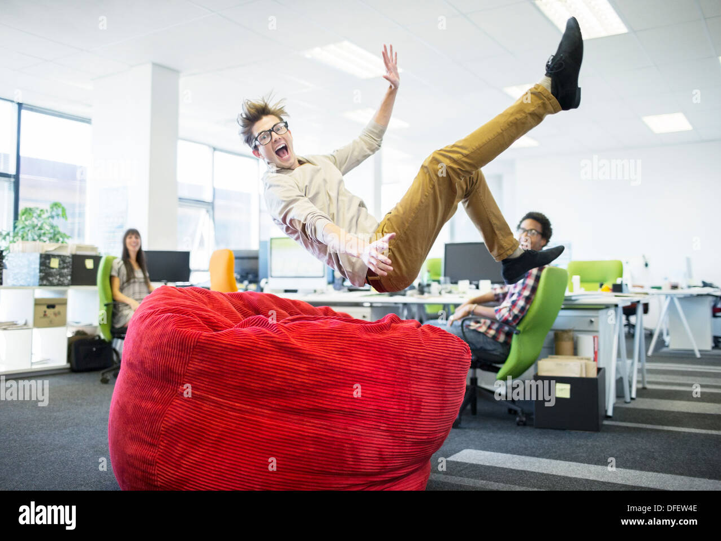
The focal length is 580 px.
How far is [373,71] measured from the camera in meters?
6.89

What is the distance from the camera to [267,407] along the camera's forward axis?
170cm

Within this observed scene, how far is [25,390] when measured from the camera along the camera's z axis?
16.1 feet

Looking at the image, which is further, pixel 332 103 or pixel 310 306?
pixel 332 103

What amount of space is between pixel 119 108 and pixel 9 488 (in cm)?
542

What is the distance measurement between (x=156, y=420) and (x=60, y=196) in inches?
304

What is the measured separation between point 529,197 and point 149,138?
7.46 meters

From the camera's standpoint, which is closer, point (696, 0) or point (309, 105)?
point (696, 0)

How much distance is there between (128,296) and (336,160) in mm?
3381

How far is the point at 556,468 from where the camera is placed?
2.68 m

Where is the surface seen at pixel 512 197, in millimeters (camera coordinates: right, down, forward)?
(3097, -1479, 11873)

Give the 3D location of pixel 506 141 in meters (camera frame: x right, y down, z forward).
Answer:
(0.53, -0.47, 2.11)

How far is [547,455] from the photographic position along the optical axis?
2924mm

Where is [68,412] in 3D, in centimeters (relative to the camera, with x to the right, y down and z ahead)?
(-199, 96, 396)

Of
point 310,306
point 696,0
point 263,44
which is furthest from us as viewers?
point 263,44

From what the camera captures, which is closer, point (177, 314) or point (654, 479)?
point (177, 314)

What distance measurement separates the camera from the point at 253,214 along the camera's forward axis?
445 inches

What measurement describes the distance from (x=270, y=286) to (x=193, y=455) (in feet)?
13.0

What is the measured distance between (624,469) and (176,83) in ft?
20.1

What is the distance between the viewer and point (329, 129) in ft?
30.5

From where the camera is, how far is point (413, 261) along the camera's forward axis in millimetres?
2288

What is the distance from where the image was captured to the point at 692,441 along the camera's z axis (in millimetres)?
3231

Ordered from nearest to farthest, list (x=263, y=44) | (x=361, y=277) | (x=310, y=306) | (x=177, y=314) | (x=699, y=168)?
(x=177, y=314) < (x=361, y=277) < (x=310, y=306) < (x=263, y=44) < (x=699, y=168)
